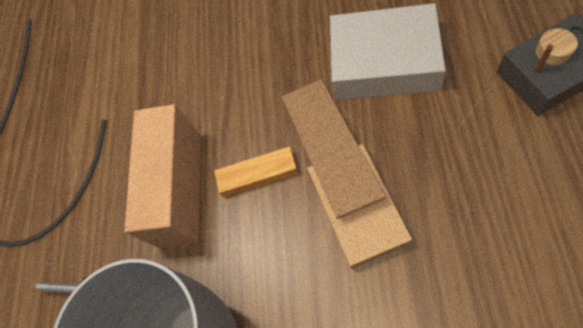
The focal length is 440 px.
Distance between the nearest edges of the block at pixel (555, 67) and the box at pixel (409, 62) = 5 centimetres
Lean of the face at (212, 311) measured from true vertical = 2 deg
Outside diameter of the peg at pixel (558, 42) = 3 centimetres
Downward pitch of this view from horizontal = 65 deg
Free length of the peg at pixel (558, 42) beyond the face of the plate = 1 centimetre
